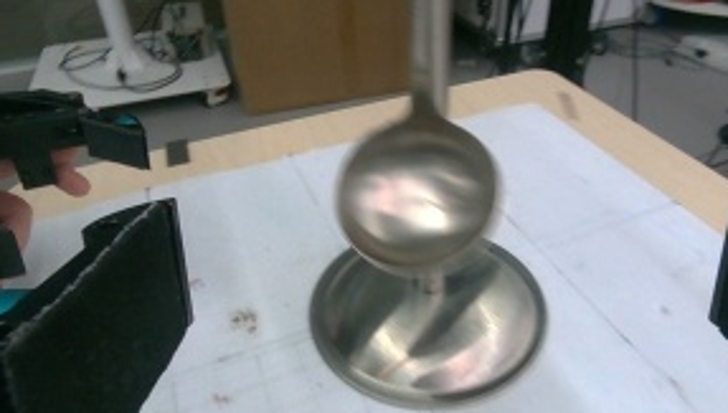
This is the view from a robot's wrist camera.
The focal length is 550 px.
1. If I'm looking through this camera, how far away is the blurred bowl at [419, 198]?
Approximately 22.8 centimeters.
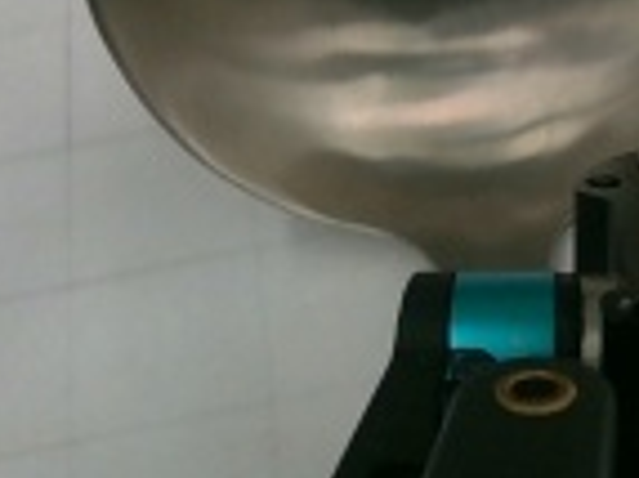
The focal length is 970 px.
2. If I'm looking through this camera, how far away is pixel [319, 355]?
Approximately 11.8 centimeters.
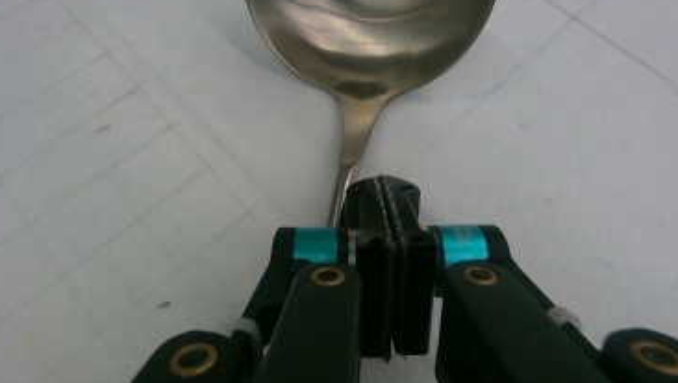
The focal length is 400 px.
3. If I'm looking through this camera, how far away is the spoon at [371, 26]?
Approximately 10.8 centimeters.
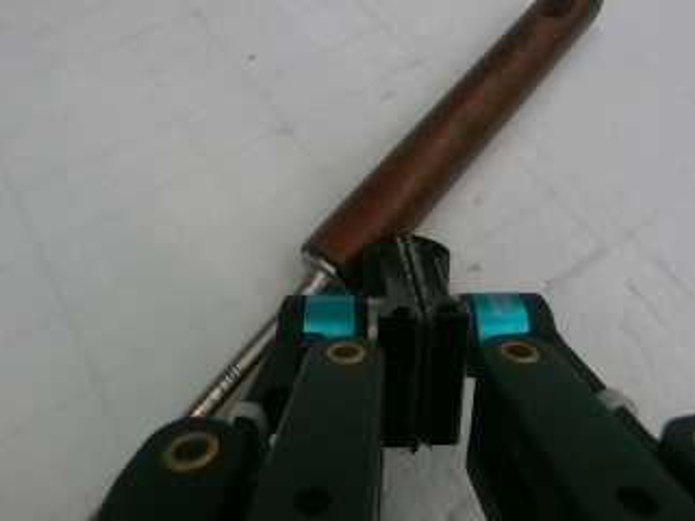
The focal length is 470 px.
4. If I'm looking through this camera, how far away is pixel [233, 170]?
Approximately 12.7 centimeters.
